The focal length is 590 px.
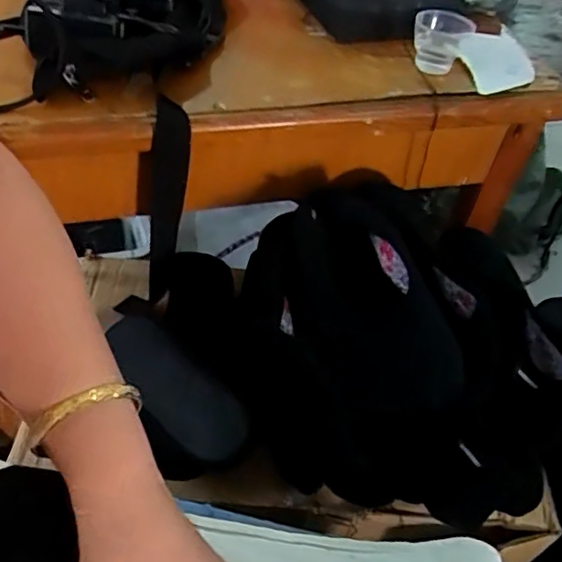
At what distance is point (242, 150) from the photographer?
1.746 ft

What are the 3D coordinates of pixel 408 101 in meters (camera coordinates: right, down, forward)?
(0.116, -0.164, 0.547)

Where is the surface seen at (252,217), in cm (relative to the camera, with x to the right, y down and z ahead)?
(-5.6, -12.4, 115.5)

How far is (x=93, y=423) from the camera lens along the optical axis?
0.275 m

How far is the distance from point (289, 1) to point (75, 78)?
0.279 m

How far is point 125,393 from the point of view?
299 millimetres

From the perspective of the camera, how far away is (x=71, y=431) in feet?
0.898

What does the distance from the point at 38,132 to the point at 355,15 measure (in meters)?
0.332

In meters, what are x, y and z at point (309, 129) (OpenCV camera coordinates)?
(0.024, -0.134, 0.522)

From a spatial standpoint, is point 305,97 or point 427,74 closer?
point 305,97

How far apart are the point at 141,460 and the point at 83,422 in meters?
0.034

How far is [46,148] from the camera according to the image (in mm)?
484

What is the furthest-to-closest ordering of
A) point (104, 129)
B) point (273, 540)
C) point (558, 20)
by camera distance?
1. point (558, 20)
2. point (104, 129)
3. point (273, 540)

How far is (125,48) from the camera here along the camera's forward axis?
1.642 feet

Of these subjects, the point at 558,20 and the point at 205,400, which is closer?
the point at 205,400

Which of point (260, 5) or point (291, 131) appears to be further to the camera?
point (260, 5)

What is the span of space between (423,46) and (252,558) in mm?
467

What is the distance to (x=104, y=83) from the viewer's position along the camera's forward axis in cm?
49.5

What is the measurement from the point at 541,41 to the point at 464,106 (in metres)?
0.609

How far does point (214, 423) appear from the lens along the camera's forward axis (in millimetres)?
508

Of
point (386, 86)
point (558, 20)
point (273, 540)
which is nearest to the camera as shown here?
point (273, 540)

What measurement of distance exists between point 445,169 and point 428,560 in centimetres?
38.6

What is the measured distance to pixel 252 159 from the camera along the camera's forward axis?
1.785ft
